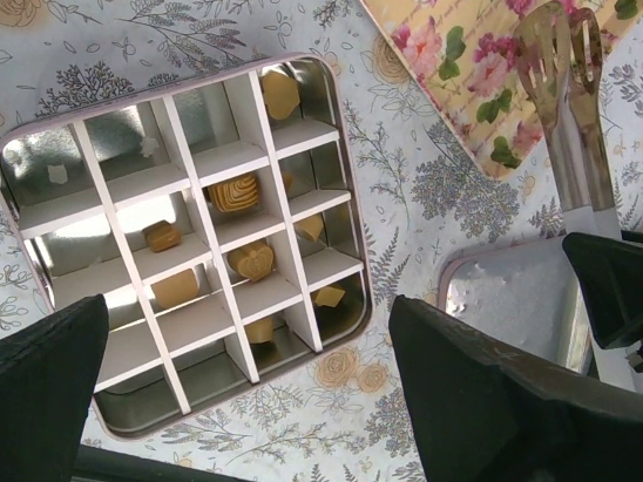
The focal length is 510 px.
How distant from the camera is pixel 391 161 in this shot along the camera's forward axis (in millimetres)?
380

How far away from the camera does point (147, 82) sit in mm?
280

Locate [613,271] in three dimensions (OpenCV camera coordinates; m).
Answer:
(0.171, 0.018, 0.320)

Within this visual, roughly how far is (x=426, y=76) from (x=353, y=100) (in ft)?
0.195

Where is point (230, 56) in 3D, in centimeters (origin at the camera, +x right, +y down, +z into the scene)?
(-5.5, -11.1, 30.1)

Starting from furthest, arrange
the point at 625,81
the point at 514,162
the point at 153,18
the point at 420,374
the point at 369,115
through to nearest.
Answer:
1. the point at 625,81
2. the point at 514,162
3. the point at 369,115
4. the point at 153,18
5. the point at 420,374

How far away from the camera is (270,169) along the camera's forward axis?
27.8cm

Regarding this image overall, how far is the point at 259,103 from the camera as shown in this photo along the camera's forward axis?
0.262 metres

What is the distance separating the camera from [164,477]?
0.365 m

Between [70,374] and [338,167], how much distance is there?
21.7 centimetres

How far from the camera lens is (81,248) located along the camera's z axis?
0.284 m

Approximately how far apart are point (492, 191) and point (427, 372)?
0.343m

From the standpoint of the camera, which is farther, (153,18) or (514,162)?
(514,162)

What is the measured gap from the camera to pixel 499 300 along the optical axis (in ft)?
1.575

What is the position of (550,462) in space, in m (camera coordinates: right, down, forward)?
(0.032, 0.031, 0.074)

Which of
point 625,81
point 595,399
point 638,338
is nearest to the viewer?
point 595,399

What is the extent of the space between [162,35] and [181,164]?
3.09 inches

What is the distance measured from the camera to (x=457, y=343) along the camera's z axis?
0.349ft

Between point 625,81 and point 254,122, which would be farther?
point 625,81

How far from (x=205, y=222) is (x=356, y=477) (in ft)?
1.014

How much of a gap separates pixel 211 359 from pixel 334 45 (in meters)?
0.220

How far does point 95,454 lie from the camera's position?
13.00 inches

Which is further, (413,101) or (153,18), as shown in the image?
(413,101)
